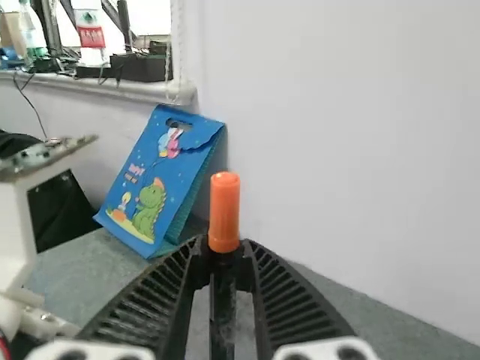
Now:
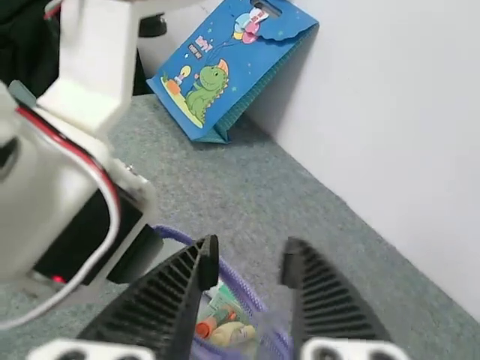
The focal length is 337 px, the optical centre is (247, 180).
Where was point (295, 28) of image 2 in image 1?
[208, 133]
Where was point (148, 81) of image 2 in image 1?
[95, 217]
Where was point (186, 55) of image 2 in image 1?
[123, 184]
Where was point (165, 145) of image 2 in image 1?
[122, 272]
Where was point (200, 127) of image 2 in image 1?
[151, 243]
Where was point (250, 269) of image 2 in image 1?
out of view
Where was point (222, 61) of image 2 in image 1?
[156, 178]
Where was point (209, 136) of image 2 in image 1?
[163, 249]
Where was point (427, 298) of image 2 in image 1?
[410, 333]
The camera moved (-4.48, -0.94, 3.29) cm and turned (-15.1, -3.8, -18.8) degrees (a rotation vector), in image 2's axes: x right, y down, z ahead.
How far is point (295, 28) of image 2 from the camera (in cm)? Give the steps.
Match in image 1: (208, 133)
Lens distortion: small
Corrected for the turn = (208, 133) rotated by (15.1, 3.8, 18.8) degrees = (262, 31)
Parallax in x = 262 - 295 = -33 px
Pixels from centre = 262 - 247 = 15 px
Depth = (focal length × move right - pixels from centre × move ahead) / parallax = (337 × (-4.48) - 15 × 3.29) / (-33) = (-1509.76 - 49.35) / (-33) = -1559.11 / (-33) = 47.2 cm
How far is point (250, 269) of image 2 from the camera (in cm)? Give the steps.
Match in image 1: out of view, so can't triangulate
Depth by eye ≈ 39.3 cm
